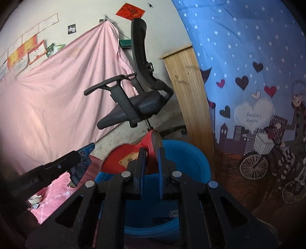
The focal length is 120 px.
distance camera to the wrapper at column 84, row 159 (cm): 14.2
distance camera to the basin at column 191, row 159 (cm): 25.5
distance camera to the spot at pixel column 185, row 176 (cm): 7.4
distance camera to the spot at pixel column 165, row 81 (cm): 140.1
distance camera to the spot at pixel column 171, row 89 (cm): 74.1
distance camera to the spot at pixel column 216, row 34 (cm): 14.9
